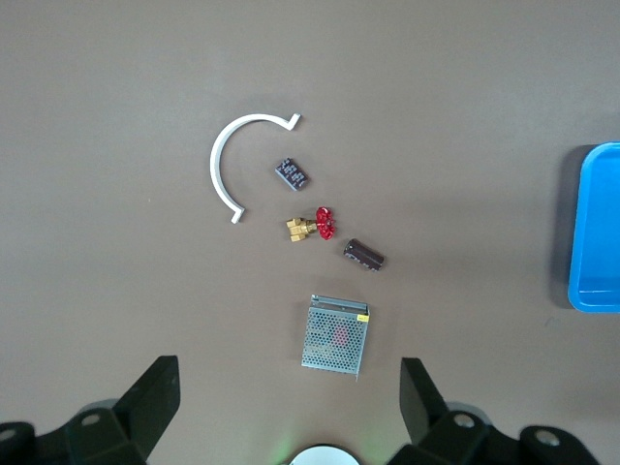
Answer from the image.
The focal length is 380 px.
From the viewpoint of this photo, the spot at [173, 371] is 149 mm away.
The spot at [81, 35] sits 586 mm from the camera.
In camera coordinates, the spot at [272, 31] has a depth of 566 mm.
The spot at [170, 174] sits 624 mm from the camera.
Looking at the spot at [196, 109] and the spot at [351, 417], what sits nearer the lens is the spot at [196, 109].
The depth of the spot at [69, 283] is 678 mm.
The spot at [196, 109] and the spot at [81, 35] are 211 mm apart.
